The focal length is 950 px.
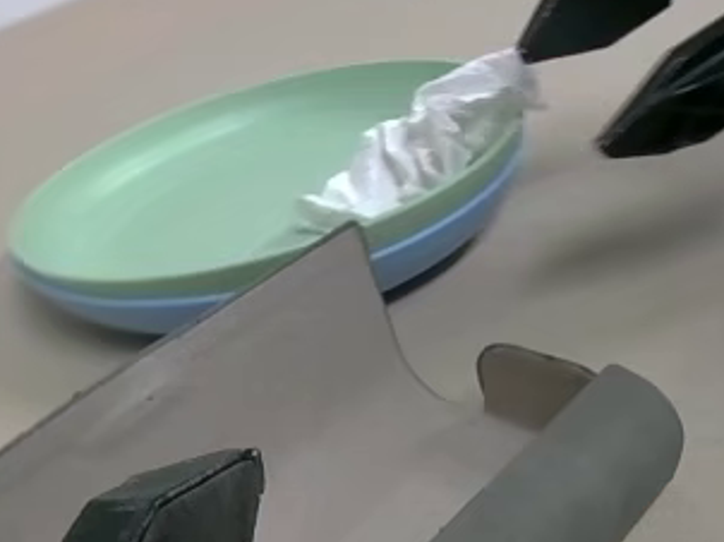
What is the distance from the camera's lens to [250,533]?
0.103 meters

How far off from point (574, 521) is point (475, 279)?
132 mm

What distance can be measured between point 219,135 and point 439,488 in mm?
297

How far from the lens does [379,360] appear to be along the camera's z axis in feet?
0.820

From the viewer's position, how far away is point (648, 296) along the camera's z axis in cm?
27.2

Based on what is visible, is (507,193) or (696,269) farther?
(507,193)

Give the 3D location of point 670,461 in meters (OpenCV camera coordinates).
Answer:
(0.067, 0.042, 0.197)

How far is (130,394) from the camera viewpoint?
20.0 centimetres

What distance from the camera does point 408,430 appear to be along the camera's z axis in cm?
23.9

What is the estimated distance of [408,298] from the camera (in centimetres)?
29.7

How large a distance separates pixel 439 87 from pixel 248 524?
262mm

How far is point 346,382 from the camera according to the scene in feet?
0.799

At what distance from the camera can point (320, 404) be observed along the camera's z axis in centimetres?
23.9

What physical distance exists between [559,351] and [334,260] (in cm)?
7.1

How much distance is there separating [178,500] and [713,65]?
20.6 cm

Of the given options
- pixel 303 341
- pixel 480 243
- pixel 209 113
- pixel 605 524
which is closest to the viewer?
pixel 605 524

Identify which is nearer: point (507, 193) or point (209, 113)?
point (507, 193)

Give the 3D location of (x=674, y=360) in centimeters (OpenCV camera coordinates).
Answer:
(8.3, 2.4, 24.1)

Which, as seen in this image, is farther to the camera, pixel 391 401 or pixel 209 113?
pixel 209 113

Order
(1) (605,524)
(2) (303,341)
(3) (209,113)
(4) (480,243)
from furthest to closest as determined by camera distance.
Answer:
1. (3) (209,113)
2. (4) (480,243)
3. (2) (303,341)
4. (1) (605,524)

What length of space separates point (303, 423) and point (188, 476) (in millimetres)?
149

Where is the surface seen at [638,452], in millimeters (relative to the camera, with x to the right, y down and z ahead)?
(57, 38, 188)

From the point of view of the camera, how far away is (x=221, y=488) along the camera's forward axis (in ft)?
0.306
